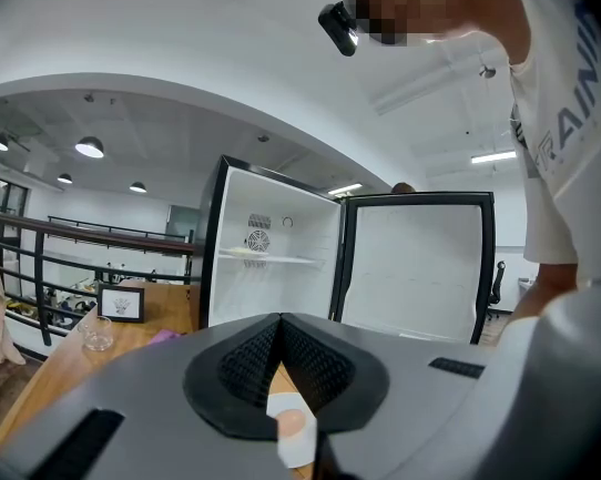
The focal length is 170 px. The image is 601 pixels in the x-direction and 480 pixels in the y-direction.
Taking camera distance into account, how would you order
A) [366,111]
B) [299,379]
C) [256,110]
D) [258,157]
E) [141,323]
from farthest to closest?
[258,157] → [366,111] → [256,110] → [141,323] → [299,379]

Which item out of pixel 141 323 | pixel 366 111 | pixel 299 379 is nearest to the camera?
pixel 299 379

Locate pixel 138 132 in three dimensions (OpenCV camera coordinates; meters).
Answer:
(-3.009, -2.038, 1.937)

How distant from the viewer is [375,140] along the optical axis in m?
2.308

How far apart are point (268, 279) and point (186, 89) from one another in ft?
4.849

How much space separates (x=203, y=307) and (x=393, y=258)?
47.5 centimetres

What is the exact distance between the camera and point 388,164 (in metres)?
2.550

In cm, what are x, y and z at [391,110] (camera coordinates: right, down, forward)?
(154.9, -207.6, 216.6)

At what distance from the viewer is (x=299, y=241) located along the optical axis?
0.665 metres

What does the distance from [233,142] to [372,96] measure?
8.542 feet

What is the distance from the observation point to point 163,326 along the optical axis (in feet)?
1.270

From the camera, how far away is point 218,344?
0.214 feet

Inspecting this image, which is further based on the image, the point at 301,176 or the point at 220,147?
the point at 301,176

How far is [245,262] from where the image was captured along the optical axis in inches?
22.21

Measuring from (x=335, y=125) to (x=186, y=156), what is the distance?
3301mm

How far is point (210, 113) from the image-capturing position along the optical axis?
6.474ft

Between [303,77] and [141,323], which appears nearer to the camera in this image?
[141,323]

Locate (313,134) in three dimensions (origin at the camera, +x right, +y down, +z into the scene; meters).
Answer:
(0.147, -1.046, 1.502)

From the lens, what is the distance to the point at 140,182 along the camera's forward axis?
3221mm

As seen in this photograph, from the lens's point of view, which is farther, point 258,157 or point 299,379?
point 258,157

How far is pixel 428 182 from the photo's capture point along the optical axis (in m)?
3.923

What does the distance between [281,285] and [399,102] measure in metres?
3.162

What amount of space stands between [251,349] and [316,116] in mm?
2027
